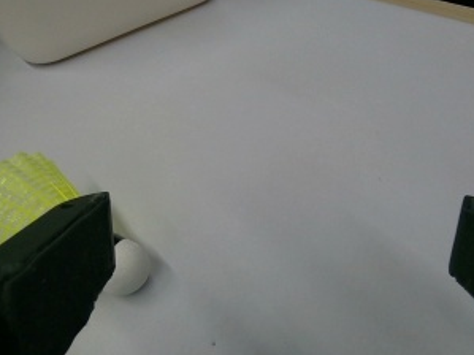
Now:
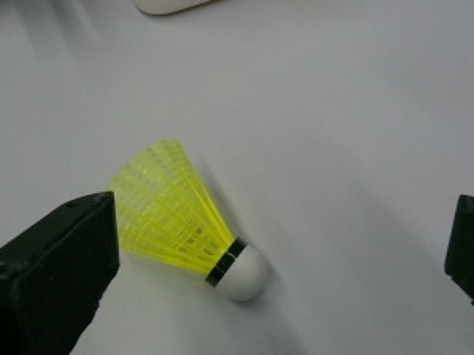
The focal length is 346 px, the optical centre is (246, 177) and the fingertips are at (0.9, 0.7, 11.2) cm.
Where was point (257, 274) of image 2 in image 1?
[137, 264]
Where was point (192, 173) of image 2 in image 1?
[61, 181]
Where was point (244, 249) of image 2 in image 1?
[120, 242]
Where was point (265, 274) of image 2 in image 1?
[148, 264]
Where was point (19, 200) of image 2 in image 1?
out of view
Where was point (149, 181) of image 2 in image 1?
[8, 191]
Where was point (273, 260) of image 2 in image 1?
[160, 252]
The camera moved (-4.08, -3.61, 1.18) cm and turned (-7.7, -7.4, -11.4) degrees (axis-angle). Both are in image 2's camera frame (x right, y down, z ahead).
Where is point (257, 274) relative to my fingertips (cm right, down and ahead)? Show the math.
In image 1: (137, 264)
Lens distortion: small
Corrected for the turn = (137, 264) rotated by (7.7, 7.4, 11.4) degrees = (176, 197)
Shift in x = 176 − 257 = -81 px
Pixels from centre = 176 − 246 = -70 px
Depth = (focal length × move right − pixels from centre × move ahead) ÷ shift = (346 × (-4.08) − (-70) × 1.18) ÷ (-81) = (-1411.68 − (-82.6)) ÷ (-81) = -1329.08 ÷ (-81) = 16.4 cm
Right of the camera = (x − centre x) × depth ÷ focal length = (257 − 246) × 16.4 ÷ 346 = 0.5 cm
Down from the camera = (y − centre y) × depth ÷ focal length = (274 − 177) × 16.4 ÷ 346 = 4.6 cm
Offset = (right, down, depth) − fingertips = (0.5, 4.6, 16.4) − (0.9, 0.7, 11.2) = (-0.4, 3.9, 5.2) cm
Would closing now pinch that exact spot? no
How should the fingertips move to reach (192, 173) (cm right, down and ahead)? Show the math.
In image 1: (61, 181)
Lens distortion: small
Corrected for the turn = (61, 181) rotated by (7.7, 7.4, 11.4) degrees = (120, 105)
Shift in x = 120 − 192 = -72 px
Pixels from centre = 120 − 246 = -126 px
Depth = (focal length × move right − pixels from centre × move ahead) ÷ shift = (346 × (-4.08) − (-126) × 1.18) ÷ (-72) = (-1411.68 − (-148.68)) ÷ (-72) = -1263 ÷ (-72) = 17.5 cm
Right of the camera = (x − centre x) × depth ÷ focal length = (192 − 246) × 17.5 ÷ 346 = -2.7 cm
Down from the camera = (y − centre y) × depth ÷ focal length = (173 − 177) × 17.5 ÷ 346 = -0.2 cm
Offset = (right, down, depth) − fingertips = (-2.7, -0.2, 17.5) − (0.9, 0.7, 11.2) = (-3.6, -0.9, 6.3) cm
Would closing now pinch that exact spot? no
